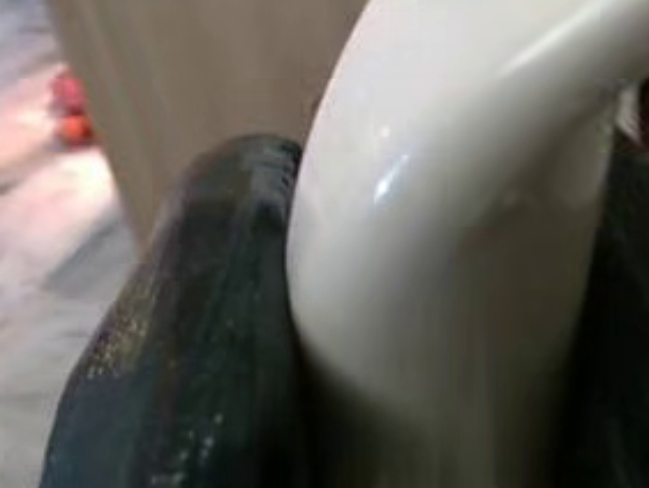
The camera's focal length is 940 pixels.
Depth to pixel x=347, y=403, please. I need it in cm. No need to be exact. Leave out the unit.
7

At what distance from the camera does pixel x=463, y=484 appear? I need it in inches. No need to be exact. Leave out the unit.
3

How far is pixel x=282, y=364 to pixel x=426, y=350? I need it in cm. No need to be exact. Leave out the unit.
1

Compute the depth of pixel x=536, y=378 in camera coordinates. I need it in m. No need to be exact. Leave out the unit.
0.06

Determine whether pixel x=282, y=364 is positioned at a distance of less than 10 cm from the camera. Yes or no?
yes

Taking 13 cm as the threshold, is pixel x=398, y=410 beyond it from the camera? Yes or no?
no

